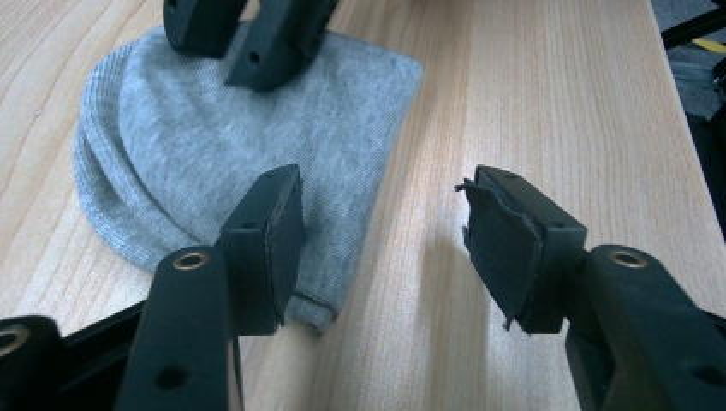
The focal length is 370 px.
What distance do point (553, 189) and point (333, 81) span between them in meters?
0.082

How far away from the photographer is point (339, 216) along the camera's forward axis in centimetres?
10.0

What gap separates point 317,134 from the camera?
0.112 metres

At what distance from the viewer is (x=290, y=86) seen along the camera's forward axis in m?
0.123

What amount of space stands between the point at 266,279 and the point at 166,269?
0.017 metres

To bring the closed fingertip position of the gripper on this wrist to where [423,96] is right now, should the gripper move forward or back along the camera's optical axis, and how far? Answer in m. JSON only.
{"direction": "forward", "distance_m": 0.030}

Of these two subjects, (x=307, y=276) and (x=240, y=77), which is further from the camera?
(x=240, y=77)

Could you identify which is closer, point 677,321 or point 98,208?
point 677,321

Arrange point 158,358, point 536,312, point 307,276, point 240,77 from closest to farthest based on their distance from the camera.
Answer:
point 158,358 < point 536,312 < point 307,276 < point 240,77

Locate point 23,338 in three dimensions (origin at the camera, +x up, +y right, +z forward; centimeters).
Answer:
(-1.8, -4.7, 5.1)

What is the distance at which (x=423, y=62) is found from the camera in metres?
0.150

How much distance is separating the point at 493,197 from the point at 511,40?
107 millimetres

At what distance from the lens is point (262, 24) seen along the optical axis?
0.369ft

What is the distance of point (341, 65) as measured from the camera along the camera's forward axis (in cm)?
13.0

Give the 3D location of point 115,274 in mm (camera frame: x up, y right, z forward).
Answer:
(-20, -71, 106)

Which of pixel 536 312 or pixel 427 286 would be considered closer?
pixel 536 312

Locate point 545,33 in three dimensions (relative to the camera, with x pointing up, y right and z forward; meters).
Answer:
(0.075, 0.079, 0.161)

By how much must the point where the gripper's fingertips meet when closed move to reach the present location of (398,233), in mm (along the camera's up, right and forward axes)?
(-7, 1, 3)

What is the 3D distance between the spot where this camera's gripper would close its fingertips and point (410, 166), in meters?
0.022

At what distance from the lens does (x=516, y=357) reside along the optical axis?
98 mm

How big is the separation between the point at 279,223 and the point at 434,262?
5.4cm

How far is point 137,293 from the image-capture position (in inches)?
4.00

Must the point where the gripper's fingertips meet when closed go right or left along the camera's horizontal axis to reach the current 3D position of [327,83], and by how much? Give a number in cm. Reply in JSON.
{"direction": "left", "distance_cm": 2.2}

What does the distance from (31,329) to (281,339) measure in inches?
2.15

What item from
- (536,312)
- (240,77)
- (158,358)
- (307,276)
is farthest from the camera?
(240,77)

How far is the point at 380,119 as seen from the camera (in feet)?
0.382

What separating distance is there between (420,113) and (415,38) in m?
0.042
